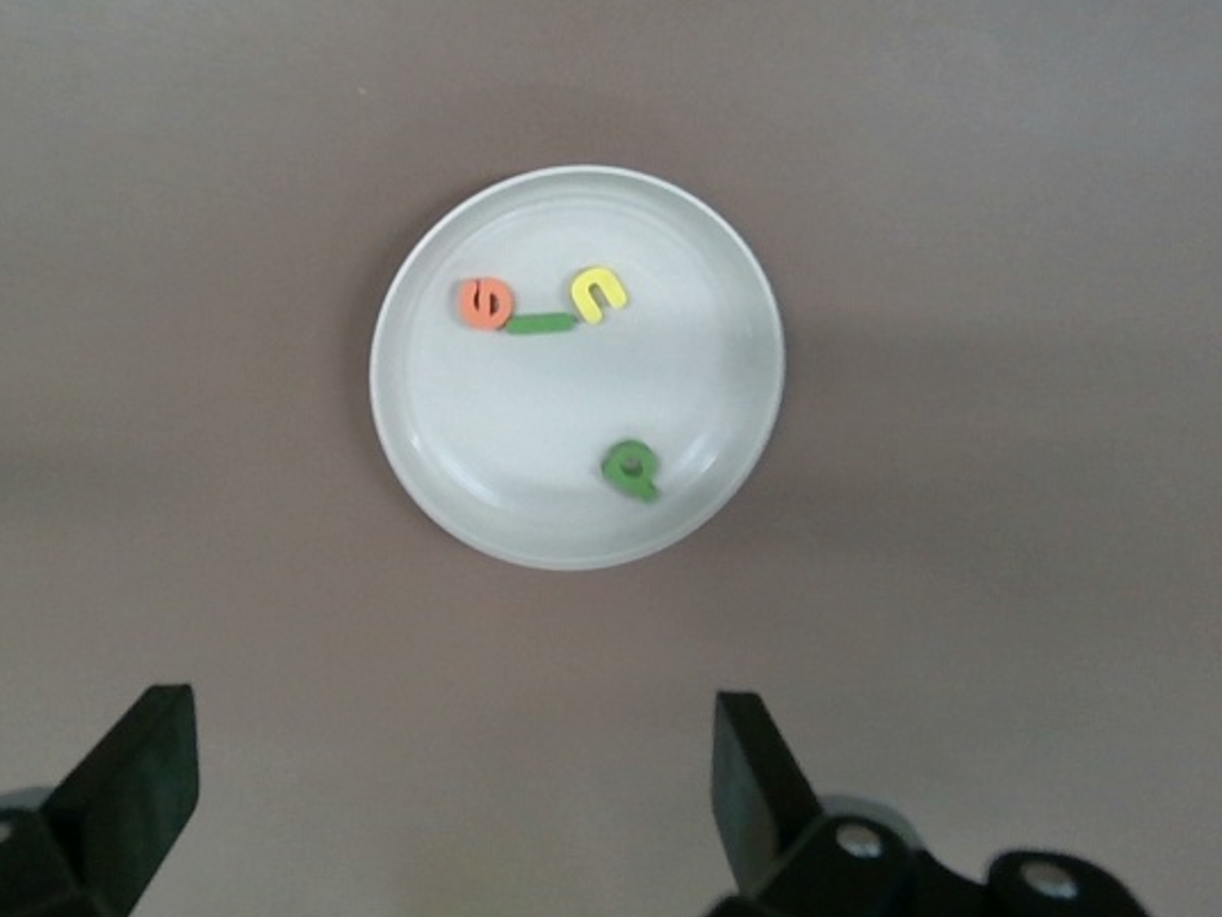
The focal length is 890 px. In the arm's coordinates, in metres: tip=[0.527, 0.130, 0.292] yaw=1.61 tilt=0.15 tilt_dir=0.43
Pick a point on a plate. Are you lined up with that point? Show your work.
Plate: pixel (470, 432)
Where the gripper would land: (458, 363)
Error right in the picture ≈ 0.005 m
Error up in the picture ≈ -0.037 m
Picture right, in the arm's axes = (cos(yaw), sin(yaw)) = (cos(1.61), sin(1.61)) = (-0.039, 0.999)
Picture up, in the arm's axes = (-sin(yaw), cos(yaw)) = (-0.999, -0.039)
Move = error right · picture right + error up · picture up = 0.005 · (-0.039, 0.999) + (-0.037) · (-0.999, -0.039) = (0.037, 0.006) m
New position = tip + move = (0.527, 0.130) + (0.037, 0.006) = (0.564, 0.136) m
Distance to move = √(0.037² + 0.006²) = 0.037 m
Lined up (within 0.02 m)? 0.037 ≥ 0.02, so no
